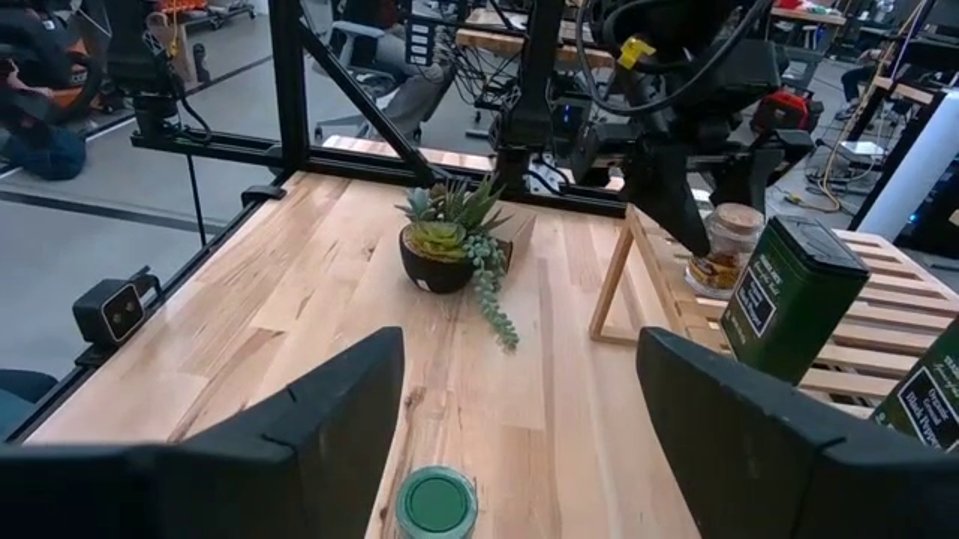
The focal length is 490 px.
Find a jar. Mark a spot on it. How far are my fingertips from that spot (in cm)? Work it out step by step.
Where the fingertips would meet: at (526, 352), depth ~ 10.9 cm
Jar: at (734, 223), depth ~ 31.5 cm
Ahead = object depth - fingertip depth = 31.5 - 10.9 = 20.6 cm
Right of the fingertips ~ 15.6 cm
Down from the fingertips ~ -4.8 cm
Total distance = sqrt(ahead**2 + right**2 + down**2) = sqrt(20.6**2 + 15.6**2 + (-4.8)**2) = 26.3 cm
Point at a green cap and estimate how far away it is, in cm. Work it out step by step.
Pixel: (438, 494)
Edges: (397, 502), (475, 502)
Span in pixels = 475 - 397 = 78 px
Real span ~ 4.1 cm
Depth = focal length * real span / span in pixels = 490 * 4.1 / 78 = 25.8 cm
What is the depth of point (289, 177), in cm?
78.0
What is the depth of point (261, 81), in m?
3.314
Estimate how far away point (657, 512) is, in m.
0.376
